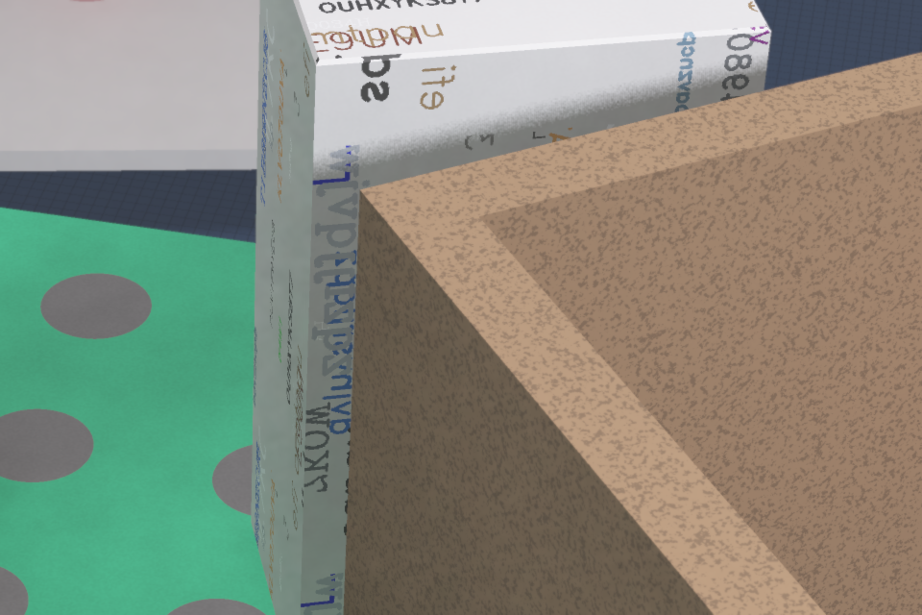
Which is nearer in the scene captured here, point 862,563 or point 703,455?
point 703,455

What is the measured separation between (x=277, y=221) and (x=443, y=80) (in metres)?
0.070

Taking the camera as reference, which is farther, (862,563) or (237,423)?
(237,423)

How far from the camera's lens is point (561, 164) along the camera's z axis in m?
0.498

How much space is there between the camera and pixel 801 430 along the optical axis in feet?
1.794

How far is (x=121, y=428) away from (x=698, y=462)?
28.1 centimetres

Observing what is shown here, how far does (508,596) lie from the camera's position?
476mm

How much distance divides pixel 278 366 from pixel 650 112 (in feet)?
0.353

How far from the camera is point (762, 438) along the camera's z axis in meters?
0.543

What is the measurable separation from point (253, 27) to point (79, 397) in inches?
42.79

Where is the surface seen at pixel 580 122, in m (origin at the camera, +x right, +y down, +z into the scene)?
(0.023, -0.036, 0.645)

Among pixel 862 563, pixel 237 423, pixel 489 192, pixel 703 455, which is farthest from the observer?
pixel 237 423

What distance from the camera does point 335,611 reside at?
0.707m

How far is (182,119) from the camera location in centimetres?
179.4

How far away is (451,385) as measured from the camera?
1.563 feet

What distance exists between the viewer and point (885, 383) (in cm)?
55.0

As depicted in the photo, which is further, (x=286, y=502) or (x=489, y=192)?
(x=286, y=502)

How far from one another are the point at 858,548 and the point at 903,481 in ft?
0.047

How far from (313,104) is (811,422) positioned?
13.3 cm

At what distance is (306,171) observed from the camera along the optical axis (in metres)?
0.645

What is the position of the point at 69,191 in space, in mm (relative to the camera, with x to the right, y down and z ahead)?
(-266, -79, 2259)

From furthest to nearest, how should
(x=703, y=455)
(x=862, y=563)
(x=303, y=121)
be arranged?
(x=303, y=121)
(x=862, y=563)
(x=703, y=455)

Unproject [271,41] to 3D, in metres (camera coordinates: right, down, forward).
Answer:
(-0.039, -0.054, 0.674)
